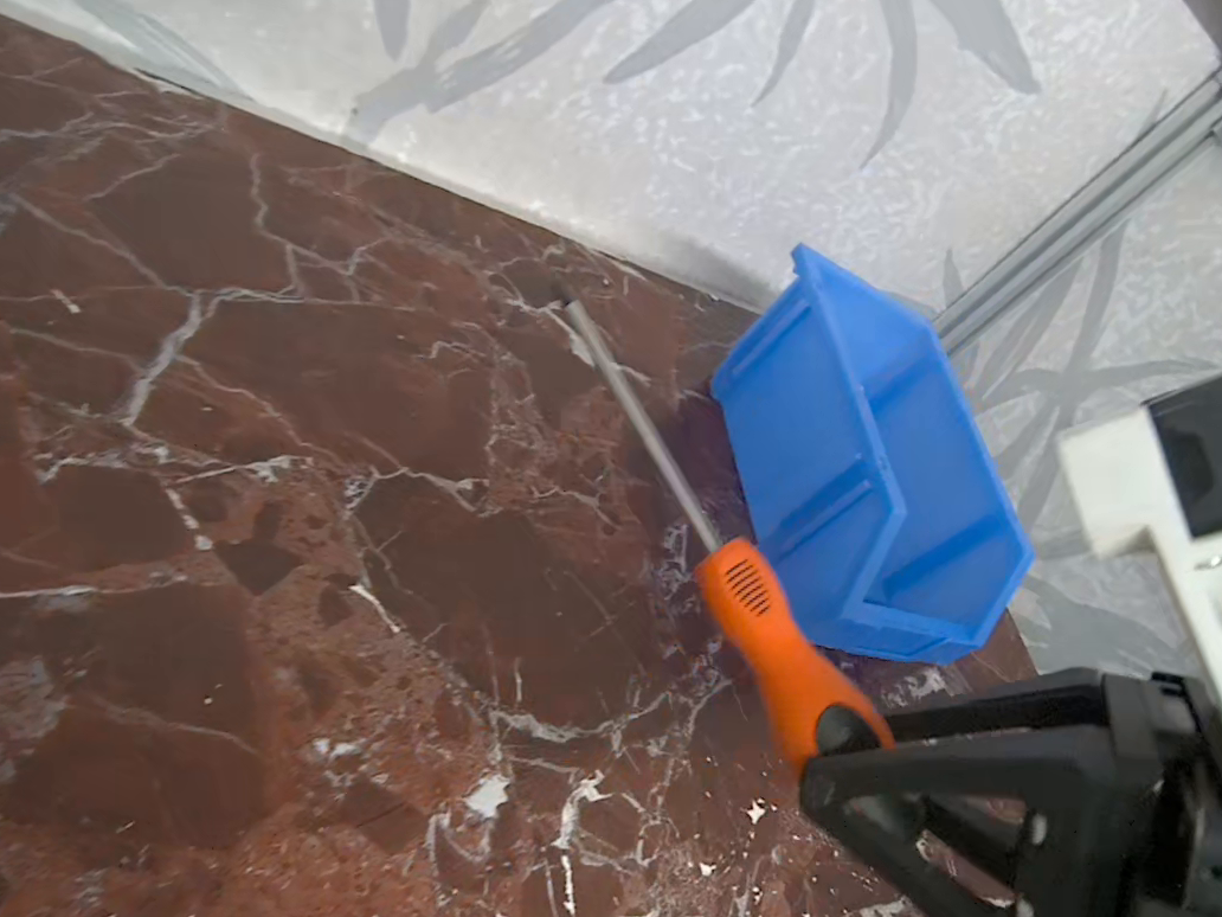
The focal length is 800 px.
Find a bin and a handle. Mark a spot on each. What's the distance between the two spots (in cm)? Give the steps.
Bin: at (857, 438), depth ≈ 47.0 cm
Handle: at (769, 637), depth ≈ 24.3 cm
Offset across the image ≈ 12.3 cm
Depth offset = 47.0 - 24.3 = 22.7 cm
Distance = sqrt(offset across the image^2 + depth offset^2) = sqrt(12.3^2 + 22.7^2) = 25.8 cm
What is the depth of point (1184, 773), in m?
0.187
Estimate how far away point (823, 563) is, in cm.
48.5
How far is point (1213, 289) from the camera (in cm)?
69.2
